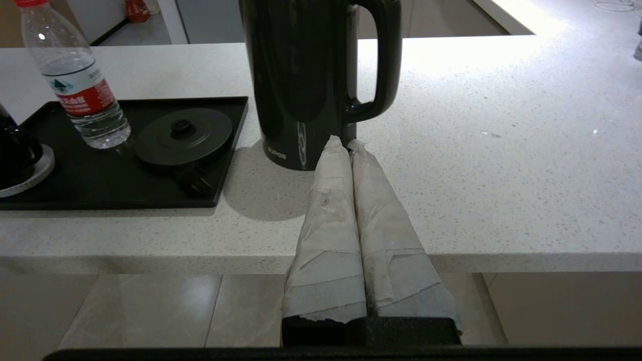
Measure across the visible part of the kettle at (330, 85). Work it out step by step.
Real size ≈ 16.5 cm
Opposite edges: (253, 85), (398, 85)
Size in the image = 398 - 253 = 145 px
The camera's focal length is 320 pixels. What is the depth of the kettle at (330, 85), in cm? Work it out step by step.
Distance from the camera = focal length · real size / size in the image = 320 · 16.5 / 145 = 36.4 cm
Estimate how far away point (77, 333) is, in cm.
115.1
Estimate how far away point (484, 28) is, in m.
1.02
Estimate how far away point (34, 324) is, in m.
1.04
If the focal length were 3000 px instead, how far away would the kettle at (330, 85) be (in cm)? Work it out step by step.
Distance from the camera = focal length · real size / size in the image = 3000 · 16.5 / 145 = 341.4 cm
